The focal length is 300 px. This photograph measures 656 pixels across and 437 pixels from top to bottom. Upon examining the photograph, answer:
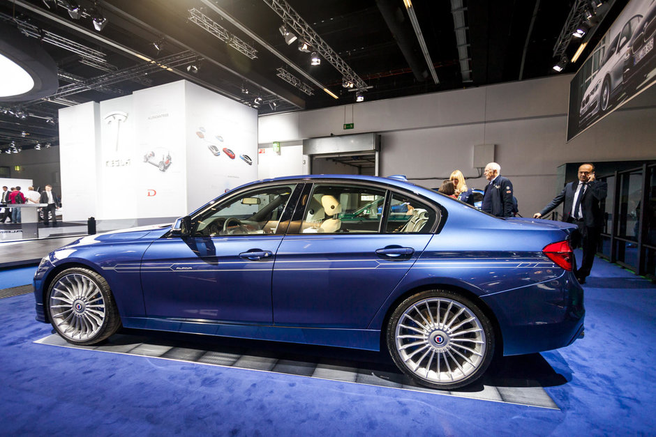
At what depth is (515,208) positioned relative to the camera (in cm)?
393

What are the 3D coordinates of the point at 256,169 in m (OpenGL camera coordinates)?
(-2.48, 1.69, -10.27)

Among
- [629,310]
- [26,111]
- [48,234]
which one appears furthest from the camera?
[26,111]

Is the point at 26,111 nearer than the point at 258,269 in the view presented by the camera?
No

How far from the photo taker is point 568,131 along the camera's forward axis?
23.1 ft

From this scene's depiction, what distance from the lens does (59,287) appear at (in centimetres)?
224

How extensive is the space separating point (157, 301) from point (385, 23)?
714 centimetres

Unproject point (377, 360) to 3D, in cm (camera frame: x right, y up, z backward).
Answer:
(35, -100, -208)

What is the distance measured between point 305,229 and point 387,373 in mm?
1075

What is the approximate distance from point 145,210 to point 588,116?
33.7 feet

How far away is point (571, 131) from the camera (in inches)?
265

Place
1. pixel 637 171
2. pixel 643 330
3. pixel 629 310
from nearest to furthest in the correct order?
pixel 643 330 < pixel 629 310 < pixel 637 171

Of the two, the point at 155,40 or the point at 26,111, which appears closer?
the point at 155,40

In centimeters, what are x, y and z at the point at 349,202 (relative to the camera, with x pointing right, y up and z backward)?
(15, 11, -196)

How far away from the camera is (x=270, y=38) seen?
7129 millimetres

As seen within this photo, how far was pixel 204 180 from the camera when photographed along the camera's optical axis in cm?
825

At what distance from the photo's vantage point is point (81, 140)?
10.3 m

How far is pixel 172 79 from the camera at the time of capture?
9828 millimetres

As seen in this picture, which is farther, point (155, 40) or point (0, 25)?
point (155, 40)

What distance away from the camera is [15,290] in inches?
141

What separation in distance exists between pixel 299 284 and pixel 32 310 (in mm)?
3078

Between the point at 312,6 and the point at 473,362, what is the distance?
688cm

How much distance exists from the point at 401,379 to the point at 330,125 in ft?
30.9
